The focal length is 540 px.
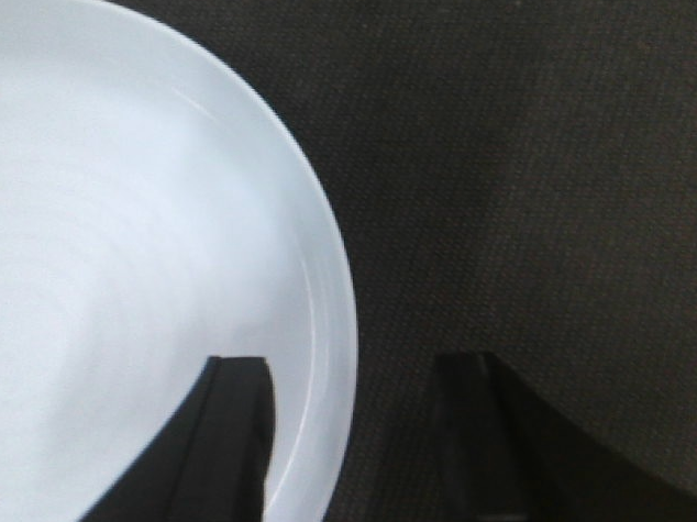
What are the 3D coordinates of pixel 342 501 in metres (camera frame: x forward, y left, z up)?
(0.150, 0.002, -0.065)

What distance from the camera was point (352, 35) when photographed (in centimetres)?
15.2

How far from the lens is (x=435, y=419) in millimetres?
103

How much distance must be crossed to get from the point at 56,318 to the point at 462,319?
0.356 feet

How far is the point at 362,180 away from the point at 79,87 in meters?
0.079

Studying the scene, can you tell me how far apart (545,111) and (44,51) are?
0.136m

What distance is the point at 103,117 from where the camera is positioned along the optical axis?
14.5 centimetres

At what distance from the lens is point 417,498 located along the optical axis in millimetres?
147

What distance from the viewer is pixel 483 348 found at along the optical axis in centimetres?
15.4

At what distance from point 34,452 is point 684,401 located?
171mm

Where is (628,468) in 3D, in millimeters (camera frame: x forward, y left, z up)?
(72, -36, -27)

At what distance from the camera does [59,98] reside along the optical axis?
0.474 feet

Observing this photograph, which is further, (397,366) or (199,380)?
(397,366)

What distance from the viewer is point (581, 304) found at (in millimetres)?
149

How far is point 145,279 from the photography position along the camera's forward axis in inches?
5.71

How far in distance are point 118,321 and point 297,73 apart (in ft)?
0.274

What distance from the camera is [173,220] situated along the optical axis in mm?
145

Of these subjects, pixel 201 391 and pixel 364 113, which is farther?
pixel 364 113

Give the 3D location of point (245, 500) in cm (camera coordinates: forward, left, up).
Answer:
(7.7, 1.4, -3.3)

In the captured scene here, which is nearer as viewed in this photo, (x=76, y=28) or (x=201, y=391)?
(x=201, y=391)
